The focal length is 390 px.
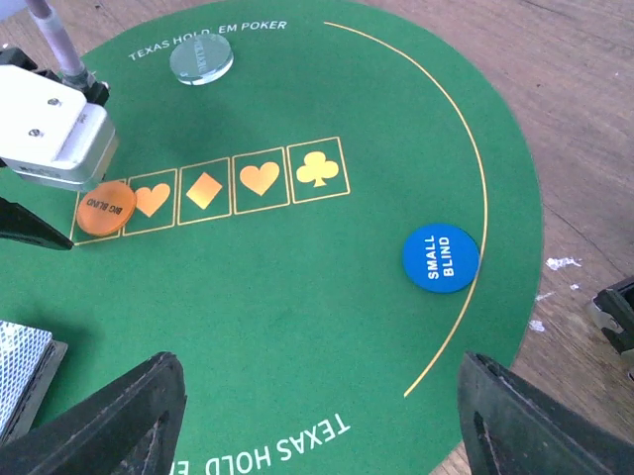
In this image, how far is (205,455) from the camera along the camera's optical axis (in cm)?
22.4

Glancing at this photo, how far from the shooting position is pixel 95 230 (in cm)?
30.2

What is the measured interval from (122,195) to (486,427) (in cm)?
31.2

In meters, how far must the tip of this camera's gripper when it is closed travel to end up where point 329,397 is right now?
0.15

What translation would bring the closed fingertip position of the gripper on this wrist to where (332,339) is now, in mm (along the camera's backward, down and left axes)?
(-148, 30, -9)

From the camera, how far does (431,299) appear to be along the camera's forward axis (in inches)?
9.69

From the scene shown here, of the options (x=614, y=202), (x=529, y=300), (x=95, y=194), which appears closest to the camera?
(x=529, y=300)

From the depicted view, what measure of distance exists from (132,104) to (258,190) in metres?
0.17

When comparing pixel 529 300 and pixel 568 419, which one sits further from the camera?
pixel 529 300

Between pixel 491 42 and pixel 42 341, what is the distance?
416 mm

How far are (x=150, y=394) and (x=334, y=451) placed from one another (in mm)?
172

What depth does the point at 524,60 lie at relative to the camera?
0.32 metres

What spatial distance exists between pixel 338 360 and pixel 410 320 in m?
0.05

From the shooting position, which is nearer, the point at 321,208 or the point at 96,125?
the point at 96,125

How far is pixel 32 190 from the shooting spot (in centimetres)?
33.4

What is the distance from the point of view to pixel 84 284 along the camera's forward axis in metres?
0.28

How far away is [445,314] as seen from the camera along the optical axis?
0.24m

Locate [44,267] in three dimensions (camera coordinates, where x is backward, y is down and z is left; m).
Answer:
(-0.297, 0.024, 0.210)

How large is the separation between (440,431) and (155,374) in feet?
0.61

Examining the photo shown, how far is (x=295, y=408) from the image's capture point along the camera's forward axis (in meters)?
0.23

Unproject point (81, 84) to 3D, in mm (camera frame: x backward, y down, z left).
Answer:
(-197, -79, 120)

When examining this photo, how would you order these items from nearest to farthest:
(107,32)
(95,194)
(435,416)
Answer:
(435,416)
(95,194)
(107,32)

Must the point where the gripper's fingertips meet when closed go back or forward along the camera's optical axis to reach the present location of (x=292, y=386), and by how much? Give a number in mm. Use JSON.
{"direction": "forward", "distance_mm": 139}

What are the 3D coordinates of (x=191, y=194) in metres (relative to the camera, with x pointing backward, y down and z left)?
(-0.308, -0.034, 0.098)

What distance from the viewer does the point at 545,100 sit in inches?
11.95

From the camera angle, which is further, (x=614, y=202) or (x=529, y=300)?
(x=614, y=202)

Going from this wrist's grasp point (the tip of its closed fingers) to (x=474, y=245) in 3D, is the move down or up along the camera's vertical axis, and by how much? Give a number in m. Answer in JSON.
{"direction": "up", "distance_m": 0.029}
